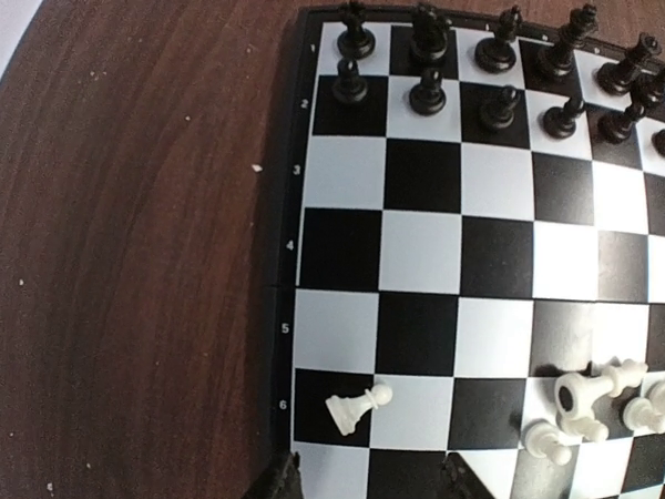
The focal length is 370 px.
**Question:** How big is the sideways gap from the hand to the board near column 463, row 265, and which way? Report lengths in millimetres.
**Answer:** 37 mm to the right, roughly.

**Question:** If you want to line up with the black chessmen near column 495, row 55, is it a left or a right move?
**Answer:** Easy: right.

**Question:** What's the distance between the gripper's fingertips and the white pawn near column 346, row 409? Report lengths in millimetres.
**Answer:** 39 mm.

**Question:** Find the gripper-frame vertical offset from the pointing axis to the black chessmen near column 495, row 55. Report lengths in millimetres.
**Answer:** You'd move 118 mm up.

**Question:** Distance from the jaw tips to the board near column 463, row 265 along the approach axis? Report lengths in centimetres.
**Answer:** I'd say 7.0 cm.

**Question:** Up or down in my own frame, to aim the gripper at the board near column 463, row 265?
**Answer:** Go up.

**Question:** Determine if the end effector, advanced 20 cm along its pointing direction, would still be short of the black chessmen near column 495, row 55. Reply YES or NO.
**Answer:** NO

